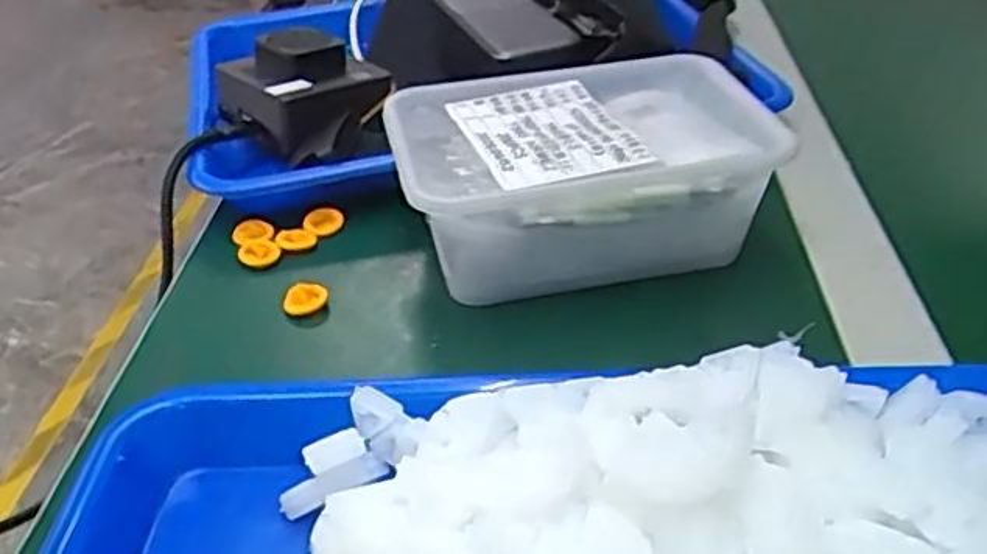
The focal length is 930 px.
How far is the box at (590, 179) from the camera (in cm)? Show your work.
Opposite edges: (403, 197), (797, 145)
True size ≈ 19.0 cm
Size in the image = √((797 - 403)² + (197 - 145)²) = 397 px
Distance = focal length · true size / size in the image = 930 · 19.0 / 397 = 44.5 cm
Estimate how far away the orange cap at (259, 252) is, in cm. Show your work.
Opposite edges: (236, 254), (281, 254)
True size ≈ 2.2 cm
Size in the image = 281 - 236 = 45 px
Distance = focal length · true size / size in the image = 930 · 2.2 / 45 = 45.5 cm
